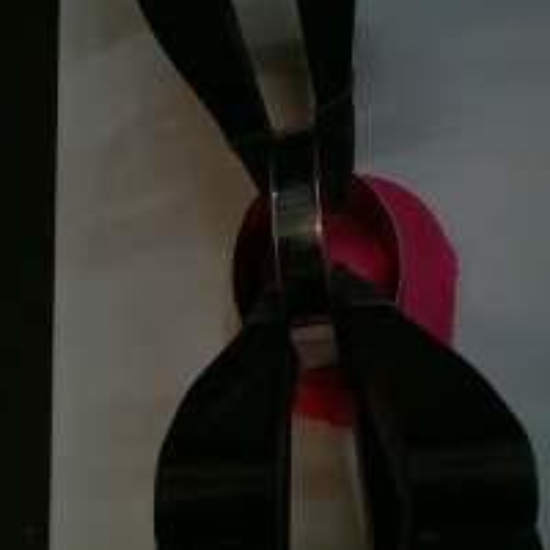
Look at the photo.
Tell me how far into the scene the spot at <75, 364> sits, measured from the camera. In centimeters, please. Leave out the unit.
15.4

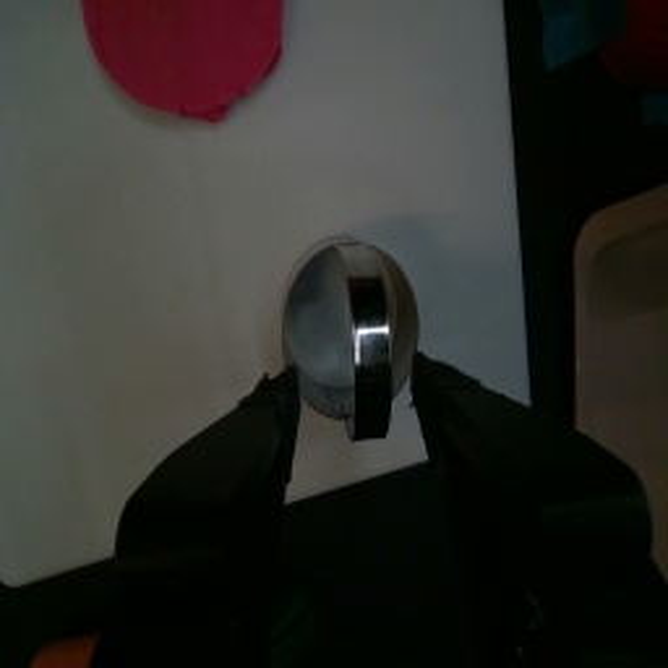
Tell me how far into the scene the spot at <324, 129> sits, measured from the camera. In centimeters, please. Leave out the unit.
18.0

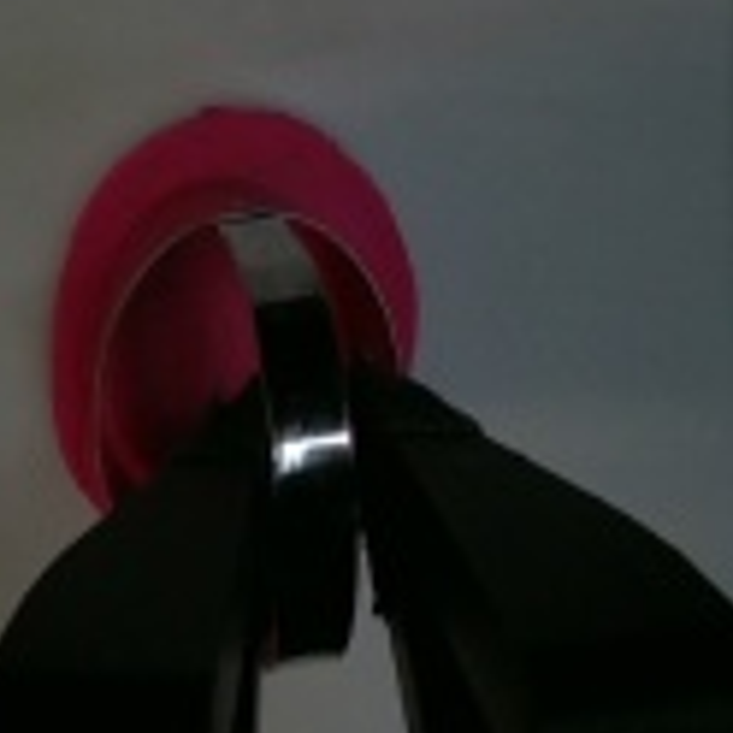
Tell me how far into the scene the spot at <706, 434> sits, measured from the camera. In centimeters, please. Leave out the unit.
25.3

